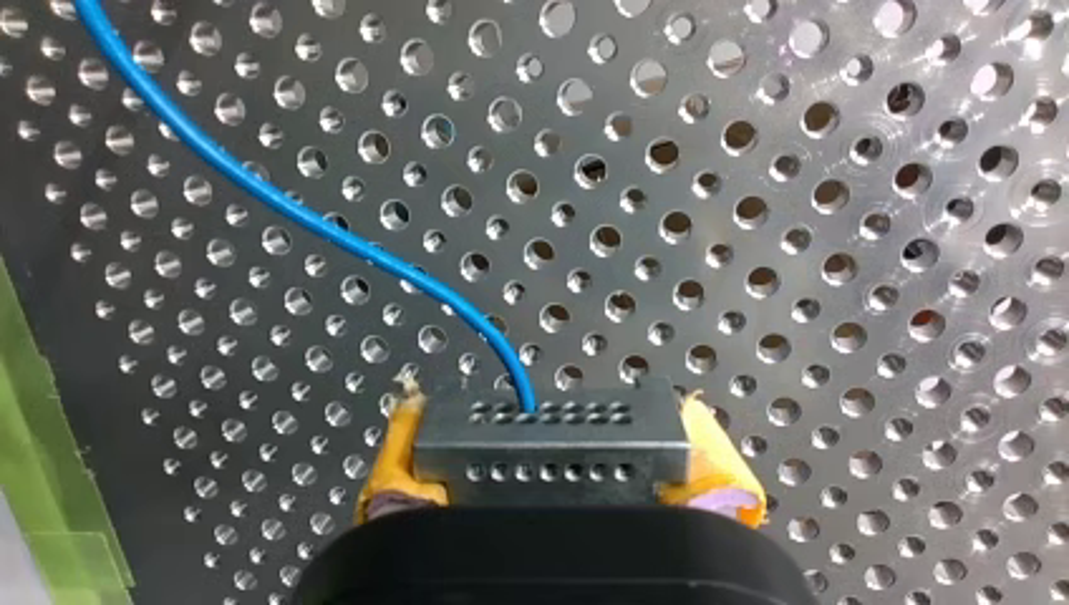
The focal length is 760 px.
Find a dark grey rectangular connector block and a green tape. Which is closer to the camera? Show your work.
Dark grey rectangular connector block: at (588, 452), depth ~ 10.9 cm
Green tape: at (46, 477), depth ~ 28.7 cm
Comparison: 10.9 < 28.7
Closer: dark grey rectangular connector block
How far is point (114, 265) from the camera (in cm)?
25.1
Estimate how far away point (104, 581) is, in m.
0.30
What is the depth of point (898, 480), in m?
0.22
